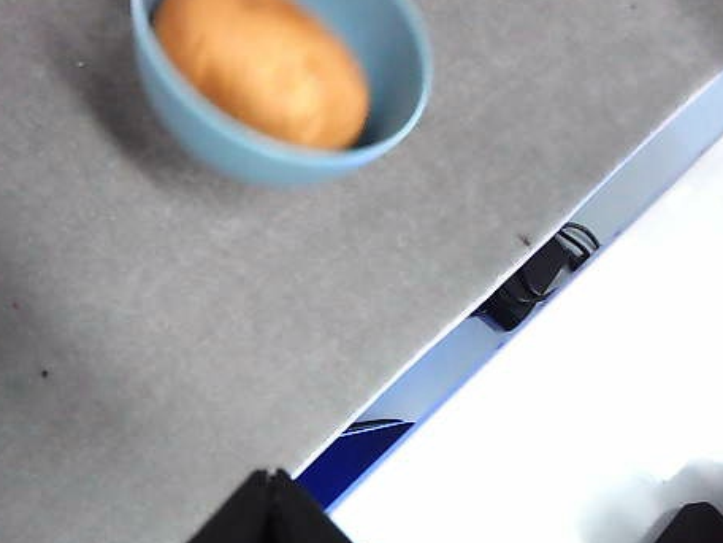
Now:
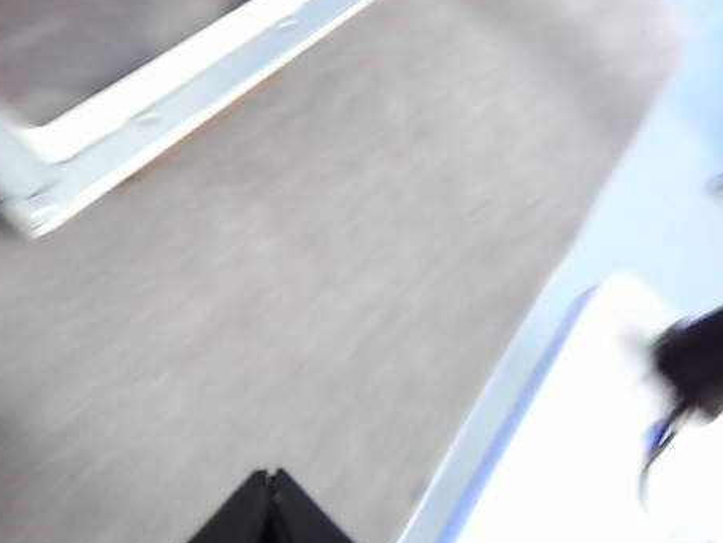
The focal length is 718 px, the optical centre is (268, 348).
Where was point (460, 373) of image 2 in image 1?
[590, 150]
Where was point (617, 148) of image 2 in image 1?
out of view
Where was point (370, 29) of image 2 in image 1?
out of view
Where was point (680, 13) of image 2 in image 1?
out of view
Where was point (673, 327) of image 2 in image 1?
out of view
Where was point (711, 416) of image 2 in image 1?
out of view
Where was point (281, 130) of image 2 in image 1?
out of view
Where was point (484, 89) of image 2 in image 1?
out of view
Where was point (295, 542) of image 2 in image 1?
on the gripper
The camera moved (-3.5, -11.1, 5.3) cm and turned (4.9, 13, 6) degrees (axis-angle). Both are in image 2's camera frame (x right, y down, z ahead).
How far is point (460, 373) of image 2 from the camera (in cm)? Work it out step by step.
Match in image 1: (590, 150)
Lens distortion: small
Corrected for the turn = (590, 150) rotated by (-4.9, -13, -6) degrees = (389, 204)
Disparity in y = 204 - 373 = -169 px
Pixels from centre = 204 - 348 = -144 px
Depth = (focal length * move down - pixels from centre * move ahead) / disparity = (718 * (-11.1) - (-144) * 5.3) / (-169) = (-7969.8 - (-763.2)) / (-169) = -7206.6 / (-169) = 42.6 cm
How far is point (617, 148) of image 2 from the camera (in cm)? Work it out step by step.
Match in image 1: out of view, so can't triangulate
Depth by eye ≈ 58.3 cm
